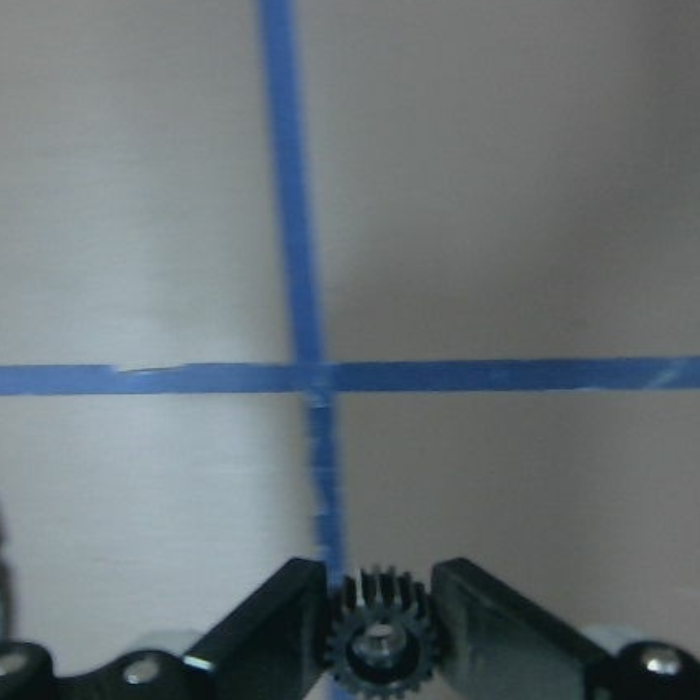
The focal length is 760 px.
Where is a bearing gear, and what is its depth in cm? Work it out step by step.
Position in the image: (382, 646)
Endpoints: (329, 634), (436, 634)
Size in pixels = 436 - 329 = 107 px
Actual size ≈ 2.0 cm
Distance = focal length · actual size / size in pixels = 760 · 2.0 / 107 = 14.2 cm
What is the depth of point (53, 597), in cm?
26.5
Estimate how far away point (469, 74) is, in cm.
20.9
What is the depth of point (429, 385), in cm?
23.4
